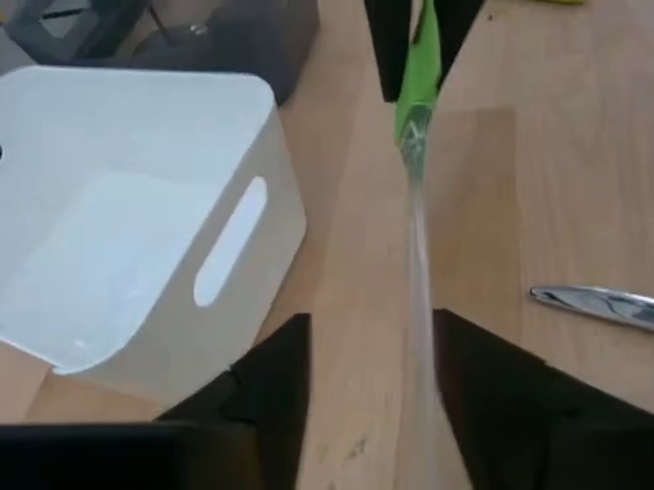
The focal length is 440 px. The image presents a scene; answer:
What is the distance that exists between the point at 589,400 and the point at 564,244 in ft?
0.507

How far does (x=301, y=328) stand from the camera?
0.094 meters

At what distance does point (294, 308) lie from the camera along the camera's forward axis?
0.702ft

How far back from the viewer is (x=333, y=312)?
0.682ft

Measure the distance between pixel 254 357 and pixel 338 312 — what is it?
13.0 centimetres

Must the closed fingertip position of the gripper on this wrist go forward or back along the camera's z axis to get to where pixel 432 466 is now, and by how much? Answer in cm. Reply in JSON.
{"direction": "forward", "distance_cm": 5.3}

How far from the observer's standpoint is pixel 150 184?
0.287 meters

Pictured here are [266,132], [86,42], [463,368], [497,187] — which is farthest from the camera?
[86,42]

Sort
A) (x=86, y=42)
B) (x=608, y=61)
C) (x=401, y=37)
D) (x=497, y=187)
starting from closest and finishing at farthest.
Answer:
(x=401, y=37) < (x=497, y=187) < (x=608, y=61) < (x=86, y=42)

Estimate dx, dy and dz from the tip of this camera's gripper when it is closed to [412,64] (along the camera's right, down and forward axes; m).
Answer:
(0.017, -0.078, 0.031)

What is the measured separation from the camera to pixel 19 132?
265 mm

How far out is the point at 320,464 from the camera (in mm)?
172

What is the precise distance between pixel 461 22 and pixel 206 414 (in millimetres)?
139

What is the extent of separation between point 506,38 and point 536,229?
0.150 m

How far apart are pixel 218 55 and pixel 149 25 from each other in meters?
0.188

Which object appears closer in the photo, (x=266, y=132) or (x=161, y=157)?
(x=266, y=132)

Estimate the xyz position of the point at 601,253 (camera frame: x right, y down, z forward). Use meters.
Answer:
(0.120, 0.004, 0.191)

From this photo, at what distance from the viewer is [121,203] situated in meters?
0.284

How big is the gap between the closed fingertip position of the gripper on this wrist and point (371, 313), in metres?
0.094

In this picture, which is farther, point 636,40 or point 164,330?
point 636,40

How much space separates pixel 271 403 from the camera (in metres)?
0.065

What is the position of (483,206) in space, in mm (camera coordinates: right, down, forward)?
(78, -19, 220)

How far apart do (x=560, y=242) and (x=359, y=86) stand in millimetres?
167

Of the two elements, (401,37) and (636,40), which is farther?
(636,40)

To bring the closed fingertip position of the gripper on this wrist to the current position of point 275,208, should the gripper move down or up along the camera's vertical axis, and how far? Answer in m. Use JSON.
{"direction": "up", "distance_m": 0.036}

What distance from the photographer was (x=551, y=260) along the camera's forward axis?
0.640 ft

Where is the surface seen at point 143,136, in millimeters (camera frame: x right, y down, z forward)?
(-107, -63, 258)
